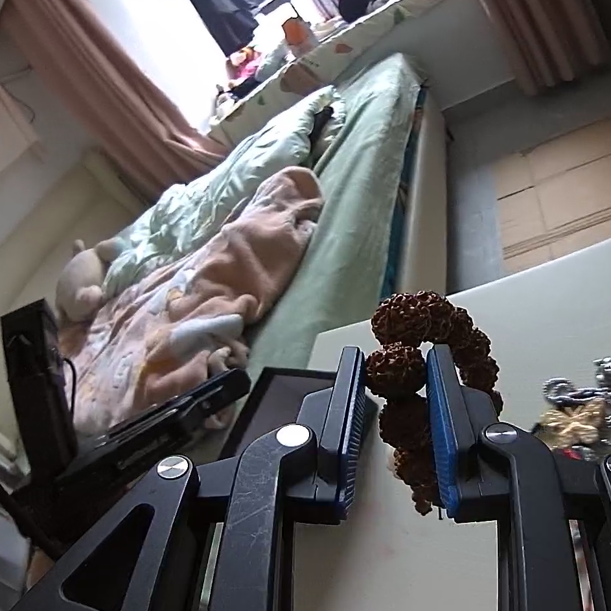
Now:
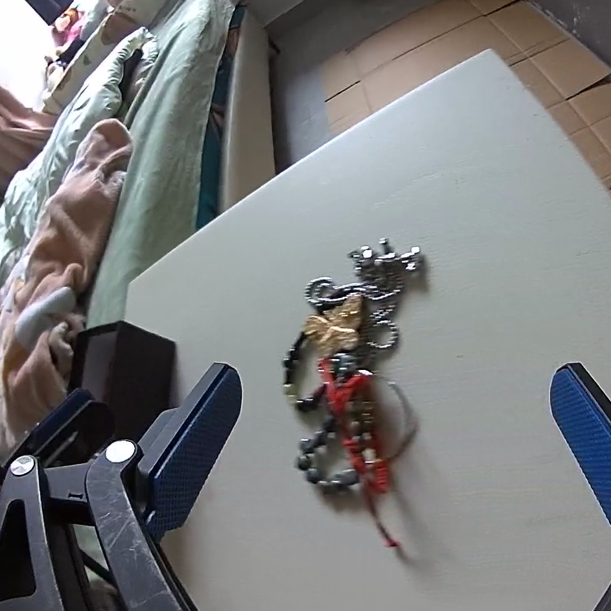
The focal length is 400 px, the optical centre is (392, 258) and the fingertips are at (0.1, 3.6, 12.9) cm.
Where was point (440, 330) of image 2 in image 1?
out of view
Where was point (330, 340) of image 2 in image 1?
[569, 433]
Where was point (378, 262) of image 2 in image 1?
out of view
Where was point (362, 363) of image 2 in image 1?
[594, 456]
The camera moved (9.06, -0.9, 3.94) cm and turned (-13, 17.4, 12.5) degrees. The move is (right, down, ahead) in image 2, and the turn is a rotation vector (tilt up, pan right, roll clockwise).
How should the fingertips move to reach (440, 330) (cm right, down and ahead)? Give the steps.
Match in image 1: out of view, so can't triangulate
Depth by eye ~ 20.2 cm
Right of the camera = (x - centre x) * depth / focal length = (440 - 392) * 20.2 / 400 = 2.4 cm
Down from the camera = (y - centre y) * depth / focal length = (330 - 258) * 20.2 / 400 = 3.6 cm
From the fingertips = (right, down, depth) - fingertips = (2.4, 3.6, 20.2) - (0.1, 3.6, 12.9) = (2.3, 0.0, 7.3) cm
If I closed now, would that point be between the fingertips? no
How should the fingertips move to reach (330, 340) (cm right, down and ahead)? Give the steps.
Match in image 1: (569, 433)
Lens distortion: too large to triangulate
Depth by eye ~ 22.1 cm
Right of the camera ~ -3.5 cm
Down from the camera ~ 4.7 cm
From the fingertips = (right, down, depth) - fingertips = (-3.5, 4.7, 22.1) - (0.1, 3.6, 12.9) = (-3.6, 1.1, 9.2) cm
If I closed now, would that point be between the fingertips? no
